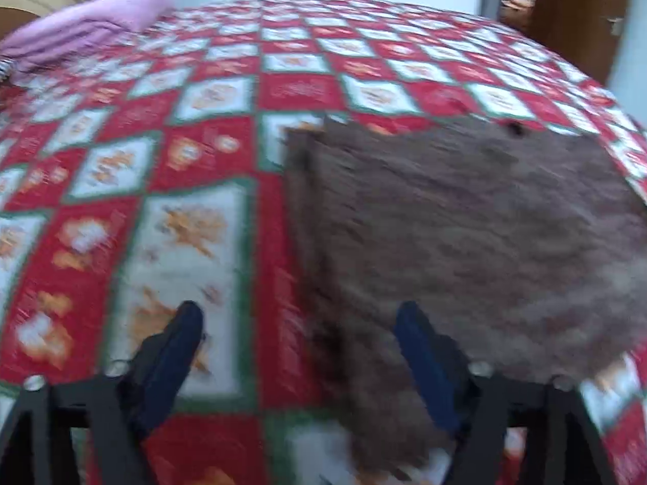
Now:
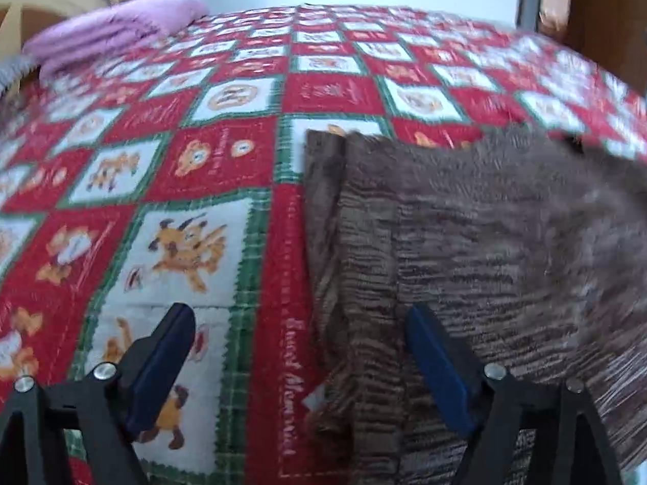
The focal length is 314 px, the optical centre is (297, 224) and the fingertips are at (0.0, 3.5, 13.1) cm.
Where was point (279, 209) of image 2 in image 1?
[266, 194]
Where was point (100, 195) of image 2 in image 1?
[104, 190]
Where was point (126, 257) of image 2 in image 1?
[140, 239]
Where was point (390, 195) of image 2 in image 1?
[357, 180]
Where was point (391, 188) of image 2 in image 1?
[358, 174]
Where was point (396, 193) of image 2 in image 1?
[362, 178]
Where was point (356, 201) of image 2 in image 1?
[330, 186]
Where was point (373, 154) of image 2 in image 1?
[341, 145]
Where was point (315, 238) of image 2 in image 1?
[299, 216]
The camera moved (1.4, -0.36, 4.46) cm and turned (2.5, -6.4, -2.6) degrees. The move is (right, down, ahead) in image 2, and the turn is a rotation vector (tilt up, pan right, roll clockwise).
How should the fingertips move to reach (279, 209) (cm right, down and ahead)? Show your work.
Match in image 1: (266, 194)
Lens distortion: small
Corrected for the turn = (266, 194) rotated by (-2.5, 6.4, 2.6) degrees = (302, 207)
Parallax in x = 302 - 279 = 23 px
Pixels from centre = 302 - 297 = 5 px
Depth = (focal length * move right - pixels from centre * move ahead) / parallax = (314 * 1.4 - 5 * 4.46) / 23 = (439.6 - 22.3) / 23 = 417.3 / 23 = 18.1 cm
Right of the camera = (x - centre x) * depth / focal length = (279 - 297) * 18.1 / 314 = -1.0 cm
Down from the camera = (y - centre y) * depth / focal length = (209 - 224) * 18.1 / 314 = -0.9 cm
From the fingertips = (right, down, depth) - fingertips = (-1.0, -0.9, 18.1) - (0.0, 3.5, 13.1) = (-1.0, -4.4, 5.0) cm
Between the fingers? no
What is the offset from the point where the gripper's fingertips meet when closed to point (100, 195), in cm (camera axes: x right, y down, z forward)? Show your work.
Match in image 1: (104, 190)
Lens distortion: noticeable, but triangulation still works here
Corrected for the turn = (104, 190) rotated by (-2.5, 6.4, 2.6) degrees = (151, 198)
Parallax in x = 151 - 100 = 51 px
Pixels from centre = 151 - 297 = -146 px
Depth = (focal length * move right - pixels from centre * move ahead) / parallax = (314 * 1.4 - (-146) * 4.46) / 51 = (439.6 - (-651.16)) / 51 = 1090.76 / 51 = 21.4 cm
Right of the camera ≈ -15.7 cm
Down from the camera ≈ -2.3 cm
From the fingertips = (right, down, depth) - fingertips = (-15.7, -2.3, 21.4) - (0.0, 3.5, 13.1) = (-15.7, -5.8, 8.3) cm
Between the fingers? no
